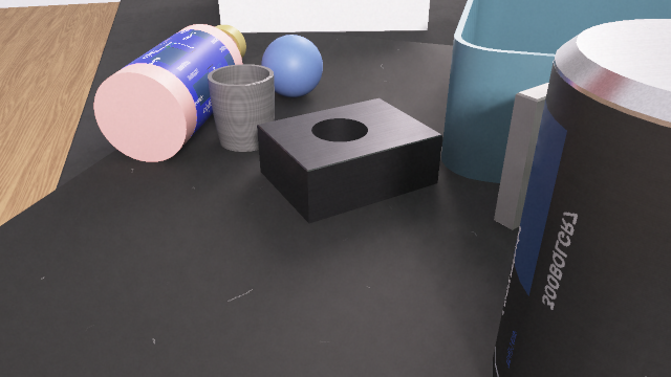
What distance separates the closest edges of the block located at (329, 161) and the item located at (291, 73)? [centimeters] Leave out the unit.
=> 7.2
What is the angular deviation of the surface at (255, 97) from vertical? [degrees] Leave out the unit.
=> 1
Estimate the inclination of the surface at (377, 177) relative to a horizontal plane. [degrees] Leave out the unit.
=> 90
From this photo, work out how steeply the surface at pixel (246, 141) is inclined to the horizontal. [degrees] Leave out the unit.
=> 83
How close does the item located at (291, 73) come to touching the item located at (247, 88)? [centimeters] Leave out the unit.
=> 3.7
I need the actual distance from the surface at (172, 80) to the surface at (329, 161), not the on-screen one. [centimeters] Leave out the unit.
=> 10.4
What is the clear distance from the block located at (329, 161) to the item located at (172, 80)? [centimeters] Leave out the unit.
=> 3.9
